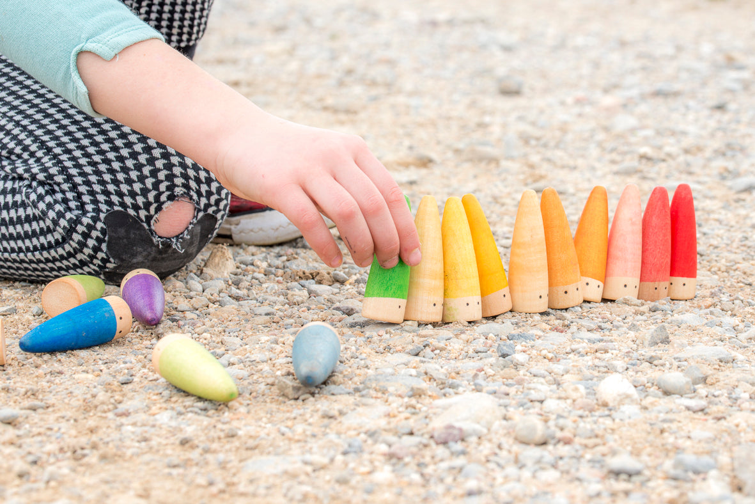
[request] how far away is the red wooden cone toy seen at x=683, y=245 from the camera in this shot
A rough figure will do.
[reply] The camera sees the red wooden cone toy seen at x=683, y=245 at a depth of 634 millimetres.
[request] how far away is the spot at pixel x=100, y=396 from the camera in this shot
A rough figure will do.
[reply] The camera sees the spot at pixel x=100, y=396 at a depth of 515 millimetres.
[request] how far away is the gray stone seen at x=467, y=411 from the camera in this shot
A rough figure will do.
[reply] The camera sees the gray stone seen at x=467, y=411 at a depth of 496 millimetres.
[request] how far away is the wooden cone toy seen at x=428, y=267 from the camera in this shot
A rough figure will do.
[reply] The camera sees the wooden cone toy seen at x=428, y=267 at a depth of 593 millimetres.
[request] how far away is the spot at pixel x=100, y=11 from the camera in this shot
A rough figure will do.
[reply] The camera sees the spot at pixel x=100, y=11 at a depth of 542 millimetres.
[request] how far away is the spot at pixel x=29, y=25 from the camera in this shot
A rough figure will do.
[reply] The camera sees the spot at pixel x=29, y=25 at a depth of 545 millimetres.
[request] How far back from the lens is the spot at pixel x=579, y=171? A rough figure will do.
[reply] The distance from the camera to the spot at pixel x=579, y=171 is 917 millimetres.
